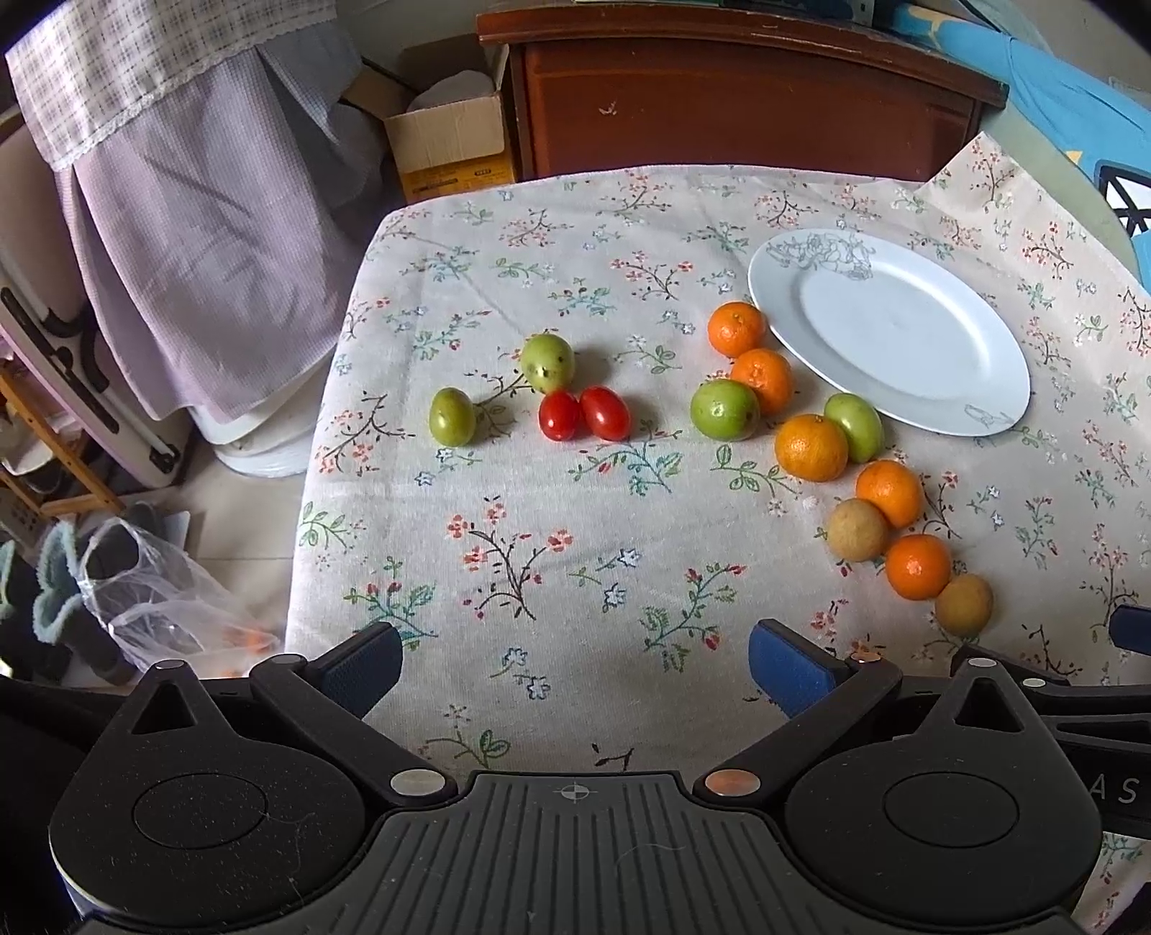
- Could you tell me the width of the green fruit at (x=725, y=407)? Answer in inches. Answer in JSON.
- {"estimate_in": 1.3}
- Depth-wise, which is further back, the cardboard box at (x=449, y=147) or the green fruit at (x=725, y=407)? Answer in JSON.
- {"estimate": "cardboard box"}
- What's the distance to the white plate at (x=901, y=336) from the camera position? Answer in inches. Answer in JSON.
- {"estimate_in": 11.3}
